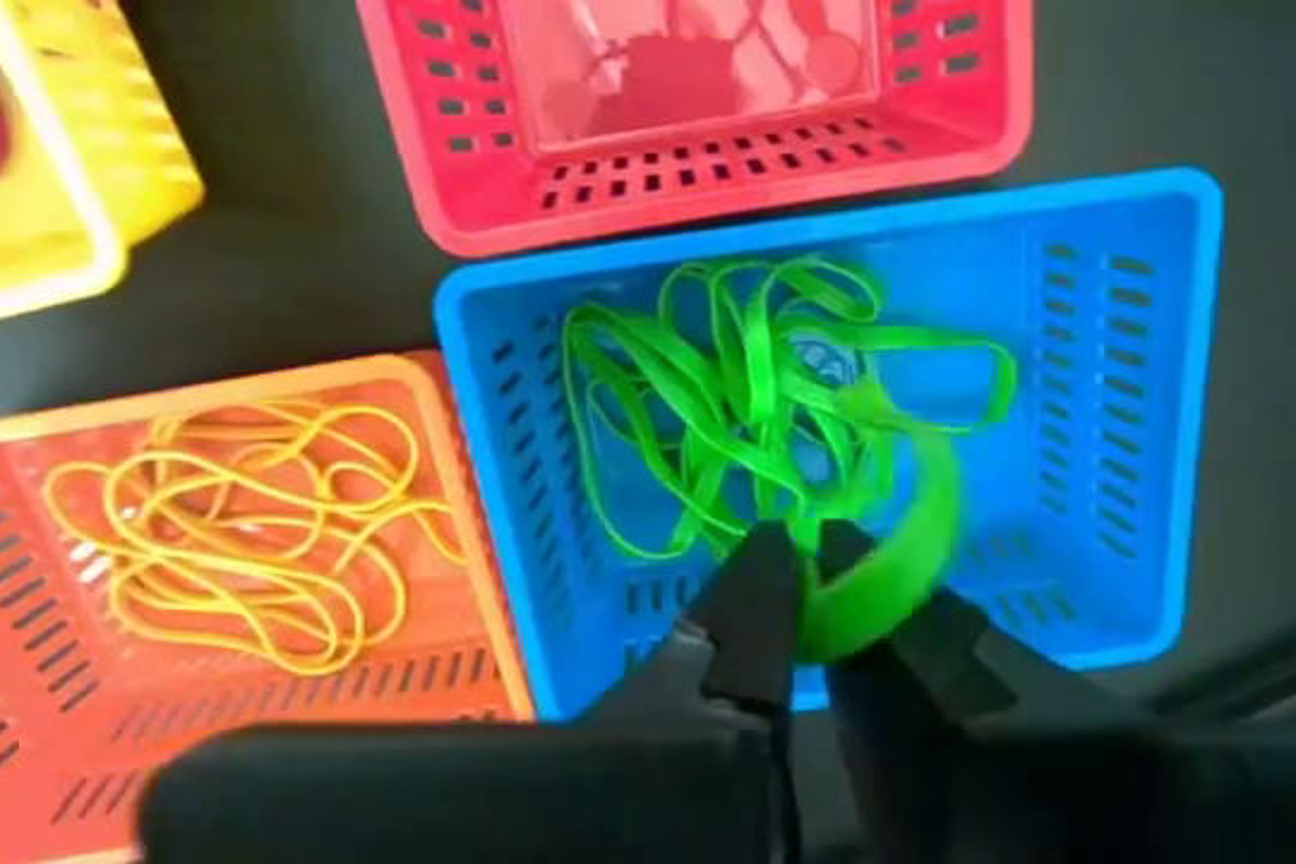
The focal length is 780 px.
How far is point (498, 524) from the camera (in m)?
0.165
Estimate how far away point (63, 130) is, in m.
0.134
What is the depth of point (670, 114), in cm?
18.8
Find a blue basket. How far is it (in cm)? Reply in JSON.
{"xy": [1064, 267], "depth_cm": 19.4}
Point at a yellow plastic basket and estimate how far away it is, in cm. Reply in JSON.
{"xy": [99, 183], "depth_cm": 14.0}
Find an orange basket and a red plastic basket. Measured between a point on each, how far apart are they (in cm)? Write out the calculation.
Orange basket: pixel (82, 699), depth ≈ 22.4 cm
Red plastic basket: pixel (601, 118), depth ≈ 18.8 cm
Difference across the image ≈ 21.9 cm
Depth difference = 22.4 - 18.8 = 3.6 cm
Total distance = sqrt(difference across the image^2 + depth difference^2) = sqrt(21.9^2 + 3.6^2) = 22.2 cm
